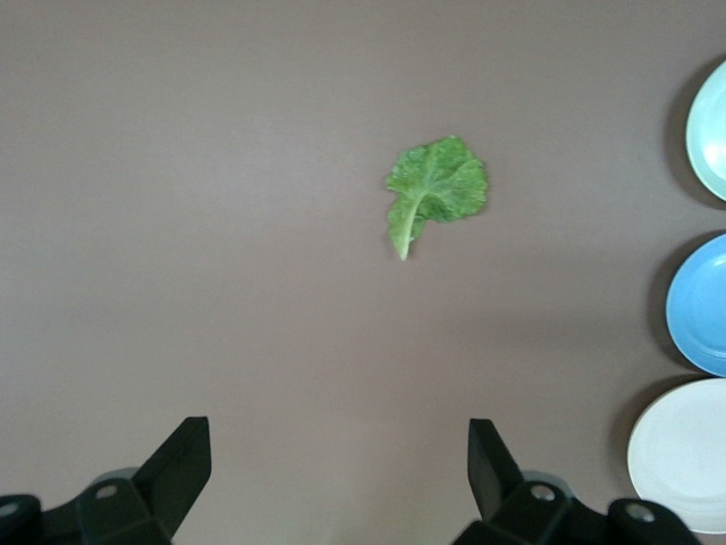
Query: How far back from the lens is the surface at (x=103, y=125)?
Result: 0.632 m, roughly.
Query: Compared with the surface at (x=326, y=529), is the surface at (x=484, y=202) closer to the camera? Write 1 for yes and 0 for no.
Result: 1
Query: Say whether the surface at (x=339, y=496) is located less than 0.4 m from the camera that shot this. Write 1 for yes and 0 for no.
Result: 0
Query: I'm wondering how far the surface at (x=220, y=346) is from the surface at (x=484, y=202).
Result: Roughly 0.439 m in a straight line.
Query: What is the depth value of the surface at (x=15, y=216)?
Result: Its depth is about 0.667 m.
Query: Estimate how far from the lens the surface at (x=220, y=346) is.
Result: Its depth is about 0.665 m.
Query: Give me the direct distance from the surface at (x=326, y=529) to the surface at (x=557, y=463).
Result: Around 0.370 m, point to point.
